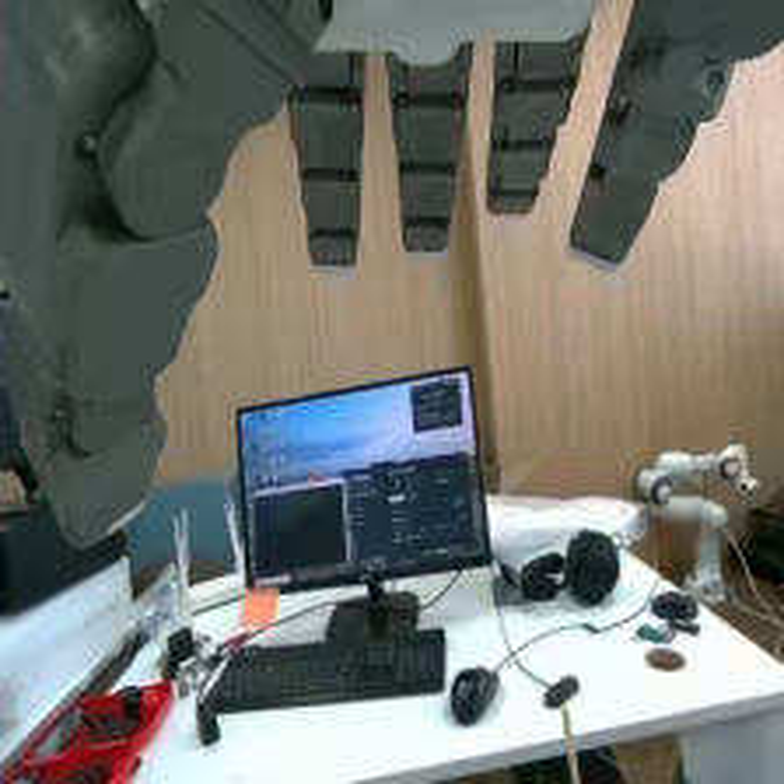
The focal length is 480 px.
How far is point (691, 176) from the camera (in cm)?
268.3
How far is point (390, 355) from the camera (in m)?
2.788
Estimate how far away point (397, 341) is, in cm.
278.5
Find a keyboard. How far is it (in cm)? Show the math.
Pixel: (253, 680)
Endpoints: (217, 682), (443, 661)
Apparent size = sqrt((443 - 217)^2 + (682 - 661)^2) = 227 px
Actual size: about 43.0 cm
Depth = focal length * actual size / apparent size = 480 * 43.0 / 227 = 90.9 cm
